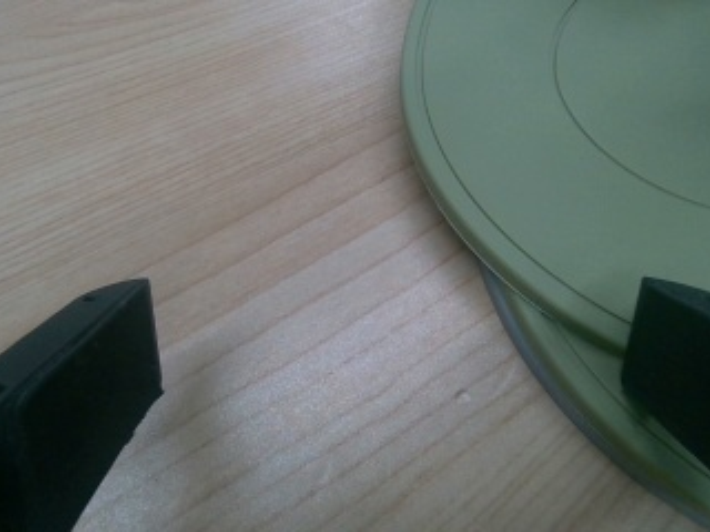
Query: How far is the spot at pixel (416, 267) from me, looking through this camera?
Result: 12.1 cm.
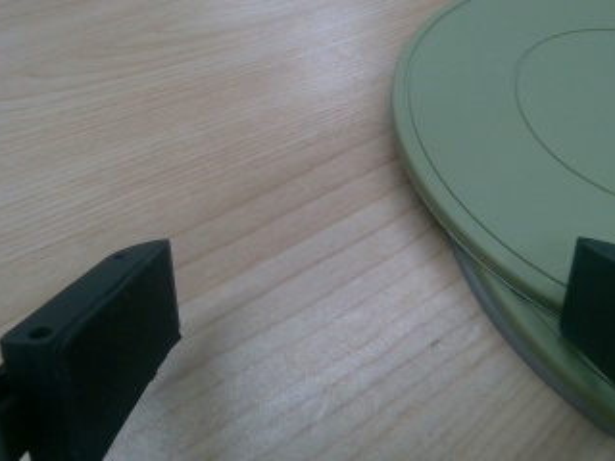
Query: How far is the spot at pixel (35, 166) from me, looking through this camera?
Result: 14.3 cm.
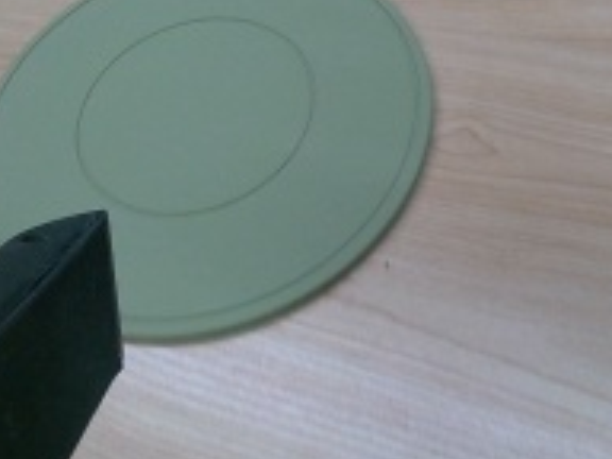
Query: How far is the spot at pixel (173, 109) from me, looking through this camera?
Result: 24.7 cm.
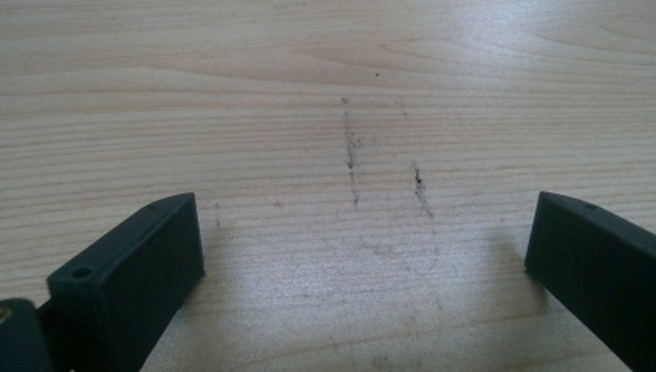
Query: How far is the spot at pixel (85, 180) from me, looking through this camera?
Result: 11.0 cm.
